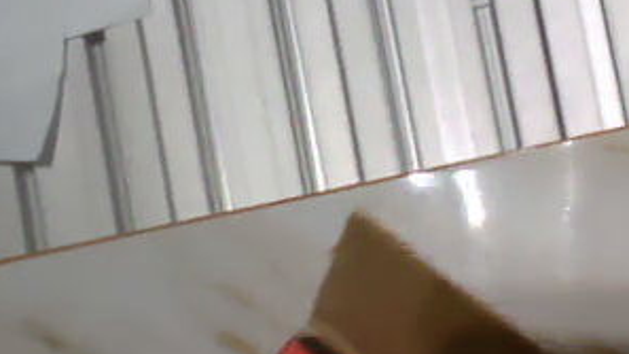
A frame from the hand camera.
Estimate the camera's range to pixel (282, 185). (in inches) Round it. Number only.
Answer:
17
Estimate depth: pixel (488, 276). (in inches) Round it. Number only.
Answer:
16
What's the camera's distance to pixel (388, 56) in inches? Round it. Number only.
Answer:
17
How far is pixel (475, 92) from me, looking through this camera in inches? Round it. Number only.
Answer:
16
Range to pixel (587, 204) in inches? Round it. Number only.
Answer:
16
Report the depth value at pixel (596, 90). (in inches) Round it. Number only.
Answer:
16
